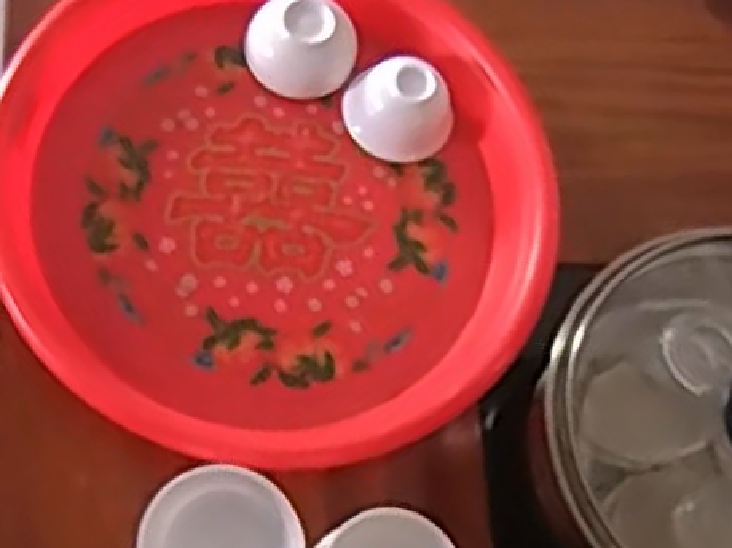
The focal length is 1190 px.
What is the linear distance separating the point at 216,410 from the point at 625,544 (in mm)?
173

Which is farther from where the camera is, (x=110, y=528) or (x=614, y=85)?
(x=614, y=85)

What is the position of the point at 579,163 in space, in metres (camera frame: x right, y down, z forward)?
(0.103, -0.055, 0.607)

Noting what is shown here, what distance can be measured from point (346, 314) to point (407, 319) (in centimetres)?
2.8

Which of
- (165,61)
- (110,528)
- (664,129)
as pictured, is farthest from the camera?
(664,129)

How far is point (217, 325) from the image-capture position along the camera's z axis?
0.530 meters

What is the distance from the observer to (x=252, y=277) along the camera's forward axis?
0.541 meters

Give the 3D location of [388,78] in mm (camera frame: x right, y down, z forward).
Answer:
(10, -92, 566)

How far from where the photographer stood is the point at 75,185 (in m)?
0.537

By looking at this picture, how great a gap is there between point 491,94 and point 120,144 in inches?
7.06

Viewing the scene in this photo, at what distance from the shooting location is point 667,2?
650 millimetres

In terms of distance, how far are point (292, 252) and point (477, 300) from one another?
0.087 metres

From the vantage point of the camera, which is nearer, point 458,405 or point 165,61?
point 458,405

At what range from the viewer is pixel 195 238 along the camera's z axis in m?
0.543

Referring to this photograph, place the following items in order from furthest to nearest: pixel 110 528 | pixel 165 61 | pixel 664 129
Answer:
pixel 664 129 → pixel 165 61 → pixel 110 528

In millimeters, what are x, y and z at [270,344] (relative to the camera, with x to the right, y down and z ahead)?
(-43, 32, 533)

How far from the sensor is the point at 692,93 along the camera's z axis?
63.7cm

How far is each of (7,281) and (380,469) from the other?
187 mm

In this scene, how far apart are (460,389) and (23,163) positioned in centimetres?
21.9

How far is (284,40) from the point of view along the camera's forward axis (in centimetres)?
56.8

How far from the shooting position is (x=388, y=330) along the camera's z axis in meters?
0.548

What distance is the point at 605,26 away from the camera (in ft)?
2.104
